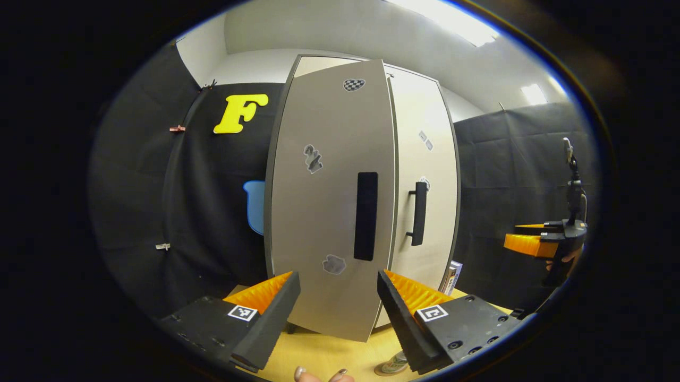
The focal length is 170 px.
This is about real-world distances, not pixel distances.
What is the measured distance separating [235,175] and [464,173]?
1.448 metres

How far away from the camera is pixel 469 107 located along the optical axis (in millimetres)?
1611

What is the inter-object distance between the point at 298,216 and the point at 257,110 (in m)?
0.877

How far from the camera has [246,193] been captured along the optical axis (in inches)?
32.30

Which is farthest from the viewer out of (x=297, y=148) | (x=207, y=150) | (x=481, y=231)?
(x=481, y=231)

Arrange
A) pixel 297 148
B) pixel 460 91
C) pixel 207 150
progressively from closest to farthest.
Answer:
1. pixel 297 148
2. pixel 207 150
3. pixel 460 91

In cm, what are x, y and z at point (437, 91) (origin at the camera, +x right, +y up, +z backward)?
(36.4, 42.8, -44.4)

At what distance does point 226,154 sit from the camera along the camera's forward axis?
2.496ft

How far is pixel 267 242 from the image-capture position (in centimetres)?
38.9

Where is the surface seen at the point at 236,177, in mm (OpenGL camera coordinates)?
(-555, 95, -793)

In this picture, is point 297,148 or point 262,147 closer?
point 297,148

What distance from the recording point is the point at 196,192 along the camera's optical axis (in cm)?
68.4

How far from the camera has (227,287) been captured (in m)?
0.723

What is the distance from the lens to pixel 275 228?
37.8 centimetres

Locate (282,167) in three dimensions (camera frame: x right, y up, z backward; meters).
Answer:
(-0.132, 0.066, -0.376)

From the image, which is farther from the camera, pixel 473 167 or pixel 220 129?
pixel 473 167

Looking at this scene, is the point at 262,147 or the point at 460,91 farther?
the point at 460,91

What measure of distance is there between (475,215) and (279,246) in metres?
1.168

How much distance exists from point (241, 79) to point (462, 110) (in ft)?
7.861

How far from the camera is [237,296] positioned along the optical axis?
8.2 cm

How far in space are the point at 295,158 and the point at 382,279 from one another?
1.059ft

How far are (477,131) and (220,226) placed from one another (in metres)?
1.740

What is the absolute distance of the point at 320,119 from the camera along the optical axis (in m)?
0.343
